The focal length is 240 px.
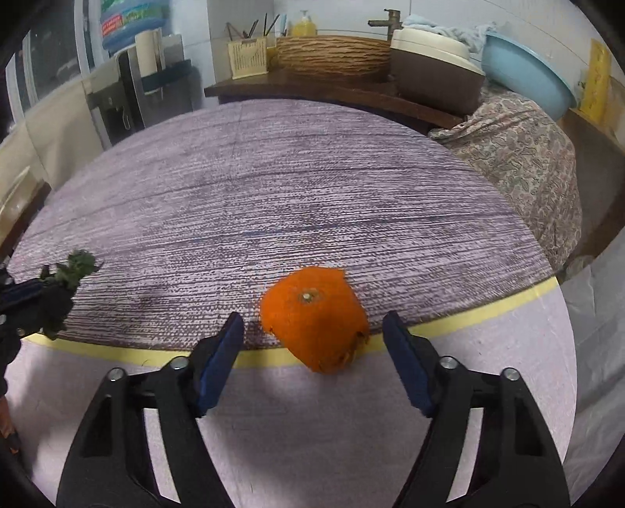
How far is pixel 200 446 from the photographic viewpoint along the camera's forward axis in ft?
0.135

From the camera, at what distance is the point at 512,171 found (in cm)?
40.5

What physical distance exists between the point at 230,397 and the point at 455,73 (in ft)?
1.981

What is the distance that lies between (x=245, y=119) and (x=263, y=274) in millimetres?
286

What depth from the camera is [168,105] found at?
640 millimetres

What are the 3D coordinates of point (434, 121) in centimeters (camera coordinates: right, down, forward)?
(27.8, -30.3, 43.7)

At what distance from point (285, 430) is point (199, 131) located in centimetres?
38.1

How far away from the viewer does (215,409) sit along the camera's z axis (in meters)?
0.100

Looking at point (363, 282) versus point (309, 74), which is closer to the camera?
point (363, 282)

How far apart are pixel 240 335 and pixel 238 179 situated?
16.0 cm

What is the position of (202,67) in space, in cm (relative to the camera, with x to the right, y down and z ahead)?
(-39.7, -67.3, 60.1)

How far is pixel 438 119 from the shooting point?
430 mm

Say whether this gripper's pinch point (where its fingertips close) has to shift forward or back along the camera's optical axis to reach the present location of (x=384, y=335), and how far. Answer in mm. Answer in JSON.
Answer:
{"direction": "back", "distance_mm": 21}

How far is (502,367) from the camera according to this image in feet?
0.347

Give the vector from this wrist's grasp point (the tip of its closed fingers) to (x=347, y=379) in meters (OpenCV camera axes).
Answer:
(0.017, 0.029, -0.017)

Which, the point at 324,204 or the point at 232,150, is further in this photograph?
the point at 232,150

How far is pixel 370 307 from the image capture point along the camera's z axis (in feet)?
0.453

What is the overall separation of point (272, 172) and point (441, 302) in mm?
185

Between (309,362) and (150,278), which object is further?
(150,278)

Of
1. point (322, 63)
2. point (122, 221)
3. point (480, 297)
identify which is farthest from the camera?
point (322, 63)

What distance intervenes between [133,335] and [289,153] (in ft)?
0.742

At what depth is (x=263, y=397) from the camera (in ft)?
0.349

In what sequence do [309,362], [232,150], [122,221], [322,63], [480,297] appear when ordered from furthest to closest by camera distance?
[322,63] → [232,150] → [122,221] → [480,297] → [309,362]

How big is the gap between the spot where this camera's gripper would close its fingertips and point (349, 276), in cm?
3.8

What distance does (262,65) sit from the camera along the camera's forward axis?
2.125 feet

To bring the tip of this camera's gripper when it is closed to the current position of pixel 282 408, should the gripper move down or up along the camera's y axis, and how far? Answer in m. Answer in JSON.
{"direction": "down", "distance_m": 0.042}

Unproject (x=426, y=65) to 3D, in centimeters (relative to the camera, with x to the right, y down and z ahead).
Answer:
(23.7, -39.3, 34.3)
